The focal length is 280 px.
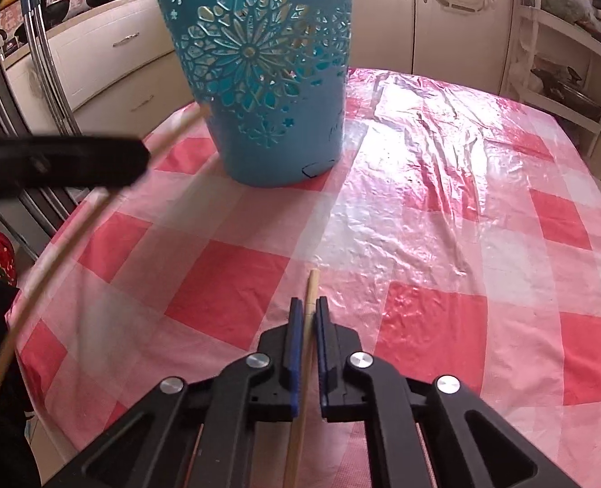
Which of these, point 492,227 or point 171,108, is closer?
point 492,227

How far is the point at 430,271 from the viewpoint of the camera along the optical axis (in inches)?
5.43

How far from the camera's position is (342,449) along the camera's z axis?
89 mm

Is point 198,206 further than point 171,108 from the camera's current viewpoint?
No

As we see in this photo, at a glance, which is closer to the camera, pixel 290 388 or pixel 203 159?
pixel 290 388

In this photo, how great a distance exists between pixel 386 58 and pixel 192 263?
3.647ft

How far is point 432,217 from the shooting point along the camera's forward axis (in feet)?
0.529

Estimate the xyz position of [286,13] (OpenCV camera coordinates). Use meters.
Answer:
(-0.008, -0.114, 0.102)

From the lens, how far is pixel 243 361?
0.259ft

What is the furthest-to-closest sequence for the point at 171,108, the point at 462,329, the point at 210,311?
1. the point at 171,108
2. the point at 210,311
3. the point at 462,329

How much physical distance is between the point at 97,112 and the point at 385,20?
1.183 m

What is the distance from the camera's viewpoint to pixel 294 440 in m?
0.091

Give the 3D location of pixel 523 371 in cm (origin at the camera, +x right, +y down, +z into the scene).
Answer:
(10.8, 6.4, 9.2)

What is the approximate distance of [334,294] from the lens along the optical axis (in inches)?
5.39

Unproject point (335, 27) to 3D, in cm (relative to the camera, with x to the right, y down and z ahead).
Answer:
(1.8, -11.9, 11.8)

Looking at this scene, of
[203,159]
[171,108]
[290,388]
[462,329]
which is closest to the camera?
[290,388]

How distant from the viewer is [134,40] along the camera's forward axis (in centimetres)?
78.2

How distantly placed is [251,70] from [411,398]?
0.530 feet

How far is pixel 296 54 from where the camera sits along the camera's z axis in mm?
123

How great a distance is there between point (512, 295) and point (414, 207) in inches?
3.33

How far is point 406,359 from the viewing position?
111 mm

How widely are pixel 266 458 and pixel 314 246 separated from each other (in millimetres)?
114

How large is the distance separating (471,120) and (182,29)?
28.0cm
